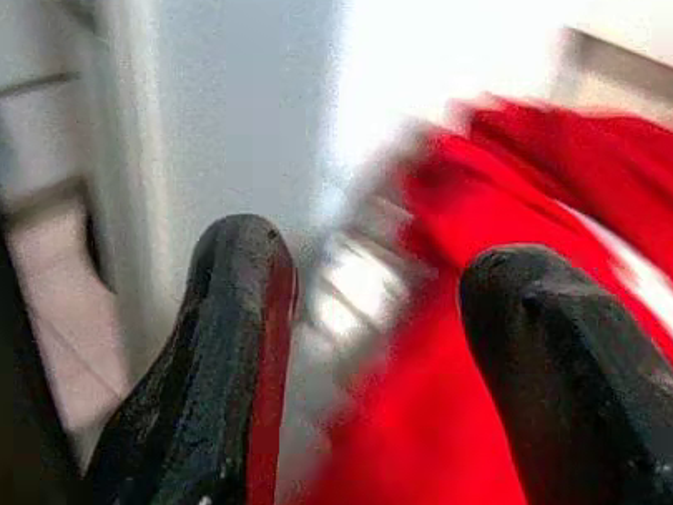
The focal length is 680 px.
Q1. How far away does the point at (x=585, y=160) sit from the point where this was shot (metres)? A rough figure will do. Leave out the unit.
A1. 0.25

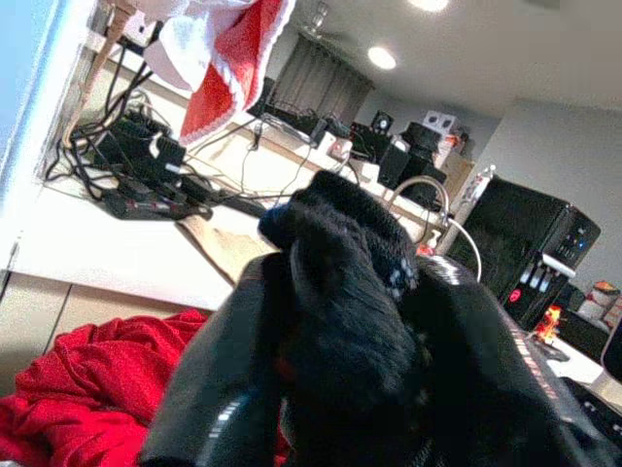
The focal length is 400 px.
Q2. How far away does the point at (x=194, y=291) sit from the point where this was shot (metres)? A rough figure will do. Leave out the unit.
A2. 0.54

